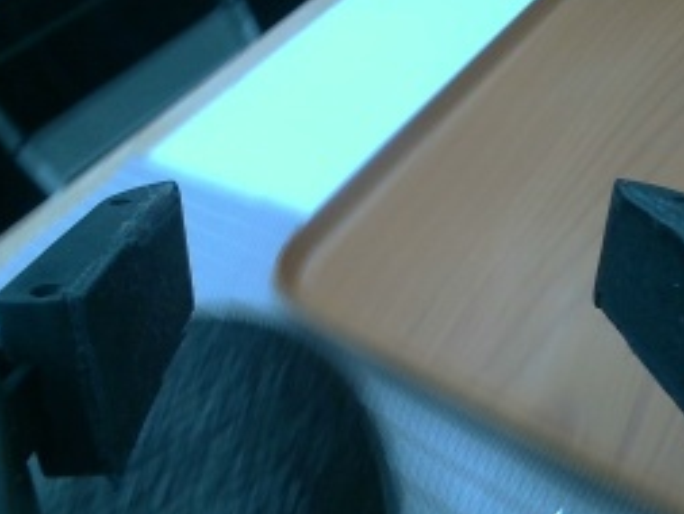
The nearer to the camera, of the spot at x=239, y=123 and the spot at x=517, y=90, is the spot at x=517, y=90.
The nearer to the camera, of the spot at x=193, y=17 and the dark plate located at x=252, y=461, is the dark plate located at x=252, y=461.
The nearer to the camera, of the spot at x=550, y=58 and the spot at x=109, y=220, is the spot at x=109, y=220.
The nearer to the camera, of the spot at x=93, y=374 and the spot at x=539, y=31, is the spot at x=93, y=374.
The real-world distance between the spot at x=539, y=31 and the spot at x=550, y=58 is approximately 0.035 m.
